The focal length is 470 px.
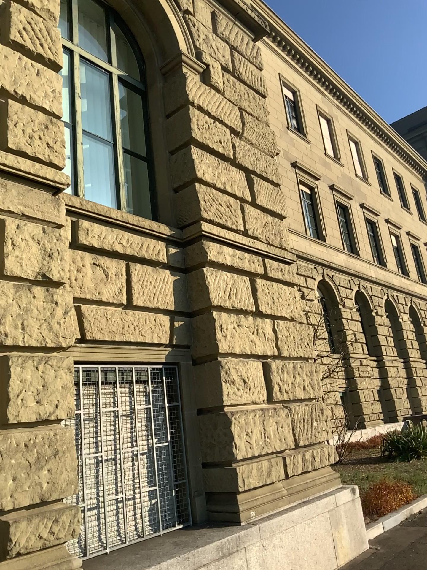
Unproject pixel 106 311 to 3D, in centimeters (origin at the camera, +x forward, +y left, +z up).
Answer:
(433, 97, -30)

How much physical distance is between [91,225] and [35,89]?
1.23 metres

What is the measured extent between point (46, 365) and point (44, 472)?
2.29 feet

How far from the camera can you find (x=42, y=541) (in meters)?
3.00

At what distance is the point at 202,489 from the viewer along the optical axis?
4.60 m

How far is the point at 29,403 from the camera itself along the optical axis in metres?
3.14

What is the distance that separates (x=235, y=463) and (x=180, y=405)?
791 mm

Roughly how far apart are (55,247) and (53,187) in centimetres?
53

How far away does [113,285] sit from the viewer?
4.50 m

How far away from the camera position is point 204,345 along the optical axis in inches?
195

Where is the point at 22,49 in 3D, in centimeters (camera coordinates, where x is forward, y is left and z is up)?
(399, 160, 194)

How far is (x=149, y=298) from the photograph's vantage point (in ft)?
16.0

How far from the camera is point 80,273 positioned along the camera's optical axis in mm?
4156

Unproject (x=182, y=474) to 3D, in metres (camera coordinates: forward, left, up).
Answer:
(4.70, 0.30, -1.94)

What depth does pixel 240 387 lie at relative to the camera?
16.2 feet

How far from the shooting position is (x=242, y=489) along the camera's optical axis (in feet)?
15.4
